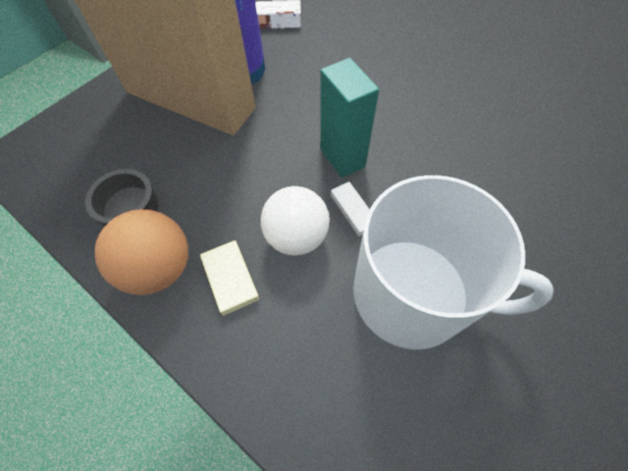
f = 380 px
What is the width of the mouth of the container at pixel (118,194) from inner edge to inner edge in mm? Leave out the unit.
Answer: 48
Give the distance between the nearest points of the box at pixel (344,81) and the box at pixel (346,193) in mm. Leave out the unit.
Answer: 12
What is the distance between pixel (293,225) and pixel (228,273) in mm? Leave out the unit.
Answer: 73
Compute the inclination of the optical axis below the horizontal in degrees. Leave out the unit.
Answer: 62
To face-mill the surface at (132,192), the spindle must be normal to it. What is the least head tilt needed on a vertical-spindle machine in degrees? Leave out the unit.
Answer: 1
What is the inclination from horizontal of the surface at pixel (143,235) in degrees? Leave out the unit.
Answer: 23
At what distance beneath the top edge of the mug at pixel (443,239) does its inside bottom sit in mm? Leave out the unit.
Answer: 93
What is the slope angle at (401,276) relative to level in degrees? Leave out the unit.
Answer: 0
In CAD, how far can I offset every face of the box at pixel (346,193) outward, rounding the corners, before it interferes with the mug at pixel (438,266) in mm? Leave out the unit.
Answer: 18
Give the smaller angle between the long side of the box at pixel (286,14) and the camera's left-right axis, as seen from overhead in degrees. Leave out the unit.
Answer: 2
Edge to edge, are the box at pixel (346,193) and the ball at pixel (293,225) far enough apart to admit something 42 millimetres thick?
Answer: No
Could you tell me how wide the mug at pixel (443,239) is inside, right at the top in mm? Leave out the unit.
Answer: 92
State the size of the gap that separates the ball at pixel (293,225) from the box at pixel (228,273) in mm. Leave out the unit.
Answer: 26
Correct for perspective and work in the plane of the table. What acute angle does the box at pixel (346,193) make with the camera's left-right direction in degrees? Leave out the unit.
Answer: 61
